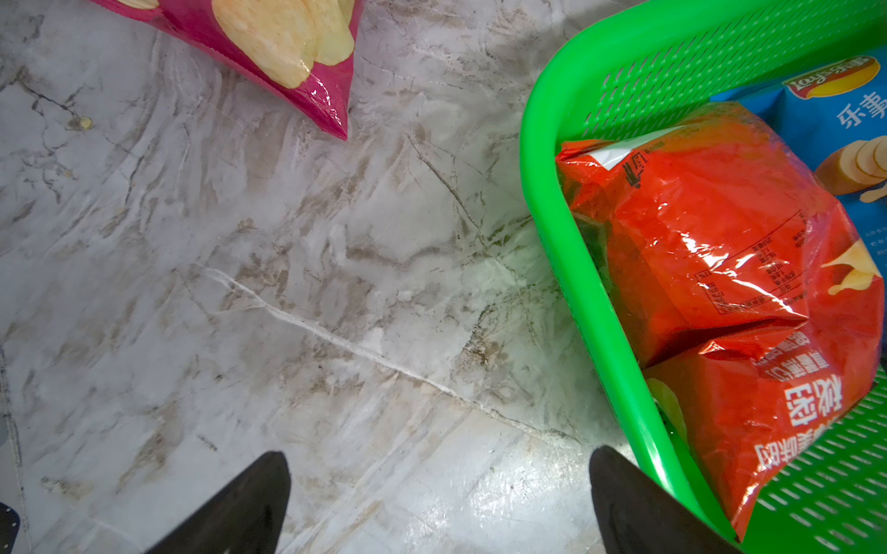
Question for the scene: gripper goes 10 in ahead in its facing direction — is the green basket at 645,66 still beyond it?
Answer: no
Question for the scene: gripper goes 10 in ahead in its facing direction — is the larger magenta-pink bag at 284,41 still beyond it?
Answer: no
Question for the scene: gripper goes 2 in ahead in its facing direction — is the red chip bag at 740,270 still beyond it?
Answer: yes
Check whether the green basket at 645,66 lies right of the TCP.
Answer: yes
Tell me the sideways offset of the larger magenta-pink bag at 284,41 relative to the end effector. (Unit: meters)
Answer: Roughly 0.089 m left.
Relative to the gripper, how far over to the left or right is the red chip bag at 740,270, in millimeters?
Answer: My estimate is 136 mm right.
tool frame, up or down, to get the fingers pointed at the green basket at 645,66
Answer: Move the gripper up.
